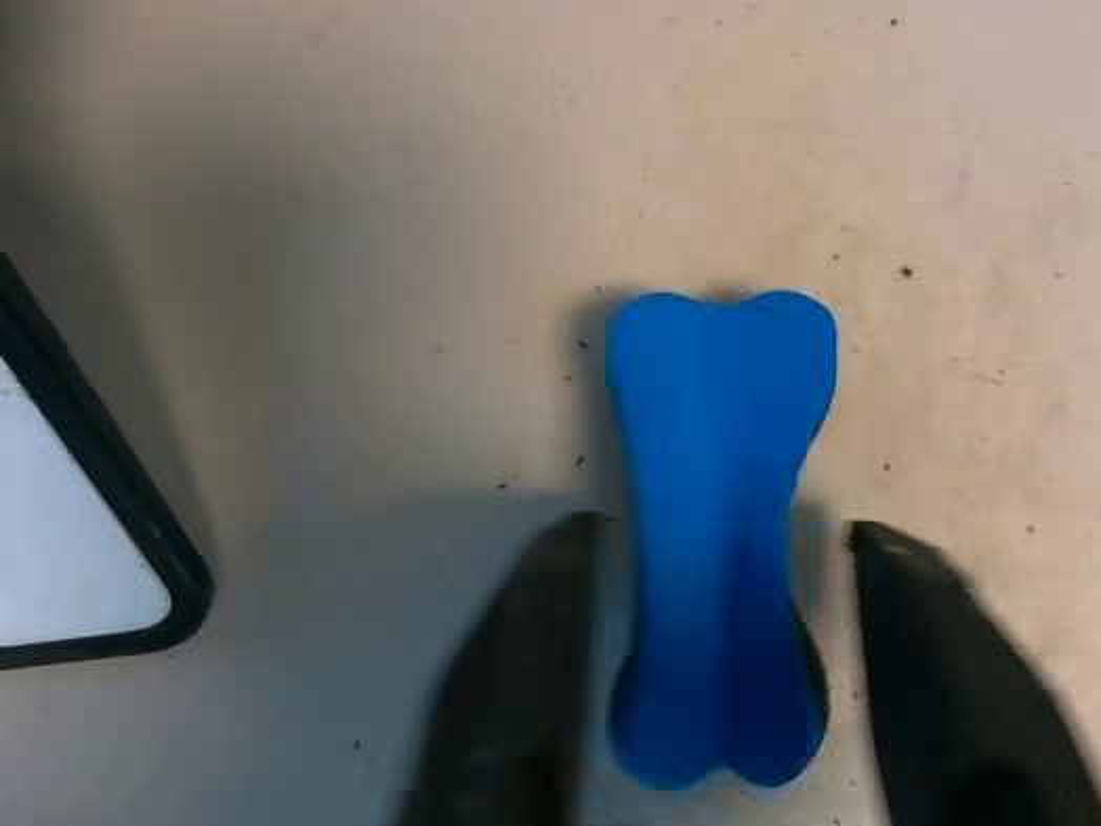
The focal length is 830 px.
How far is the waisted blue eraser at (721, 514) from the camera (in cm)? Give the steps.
True size ~ 7.0 cm
Edges: (721, 301), (721, 770)
Size in pixels = 770 - 301 = 469 px
Distance from the camera = focal length * true size / size in pixels = 830 * 7.0 / 469 = 12.4 cm
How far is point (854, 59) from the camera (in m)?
0.136
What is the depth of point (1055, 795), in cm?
7.3
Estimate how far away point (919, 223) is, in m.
0.135
